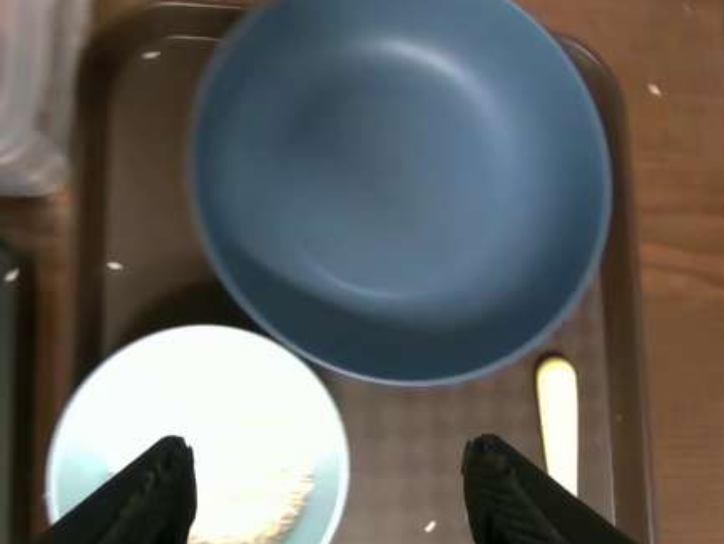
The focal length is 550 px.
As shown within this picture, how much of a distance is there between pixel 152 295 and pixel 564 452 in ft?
0.764

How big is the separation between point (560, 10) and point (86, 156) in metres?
0.292

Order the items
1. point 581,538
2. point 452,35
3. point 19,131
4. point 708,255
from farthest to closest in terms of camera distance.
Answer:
point 708,255, point 452,35, point 19,131, point 581,538

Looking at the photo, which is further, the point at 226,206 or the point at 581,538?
the point at 226,206

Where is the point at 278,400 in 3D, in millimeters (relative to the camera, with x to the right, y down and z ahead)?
(-41, 62, 261)

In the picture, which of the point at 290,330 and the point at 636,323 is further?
the point at 636,323

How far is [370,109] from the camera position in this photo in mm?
303

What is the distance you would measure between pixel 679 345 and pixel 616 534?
312 millimetres

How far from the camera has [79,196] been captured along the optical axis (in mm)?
261

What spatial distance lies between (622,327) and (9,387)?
0.323 meters

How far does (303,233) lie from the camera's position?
0.941 feet

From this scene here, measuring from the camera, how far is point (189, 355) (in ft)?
0.796

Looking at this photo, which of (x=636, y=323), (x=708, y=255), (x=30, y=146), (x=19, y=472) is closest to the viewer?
(x=30, y=146)

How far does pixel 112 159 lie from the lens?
269 millimetres

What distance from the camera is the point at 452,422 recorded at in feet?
0.963

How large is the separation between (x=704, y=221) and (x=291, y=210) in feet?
0.835

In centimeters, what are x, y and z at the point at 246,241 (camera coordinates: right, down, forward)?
(-5.8, -1.5, 27.0)

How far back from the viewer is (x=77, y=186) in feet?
0.858

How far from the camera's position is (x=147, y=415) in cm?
25.1

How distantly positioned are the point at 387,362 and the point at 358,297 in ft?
0.159

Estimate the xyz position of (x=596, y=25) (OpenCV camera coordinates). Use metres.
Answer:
(0.145, -0.153, 0.347)

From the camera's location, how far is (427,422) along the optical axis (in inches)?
11.43

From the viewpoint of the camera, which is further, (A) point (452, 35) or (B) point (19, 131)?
(A) point (452, 35)
